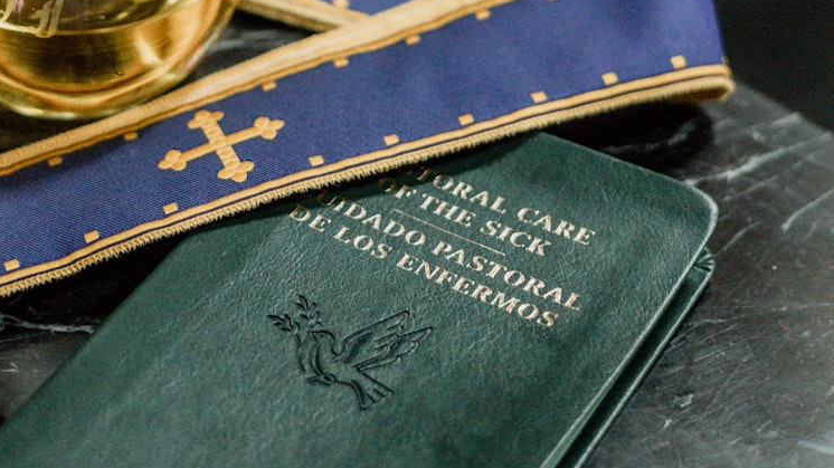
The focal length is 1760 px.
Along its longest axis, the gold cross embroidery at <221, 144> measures 1.2 inches.
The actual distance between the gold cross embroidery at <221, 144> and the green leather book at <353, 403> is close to 3.6 inches.
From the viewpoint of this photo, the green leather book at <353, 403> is 14.7 inches away.
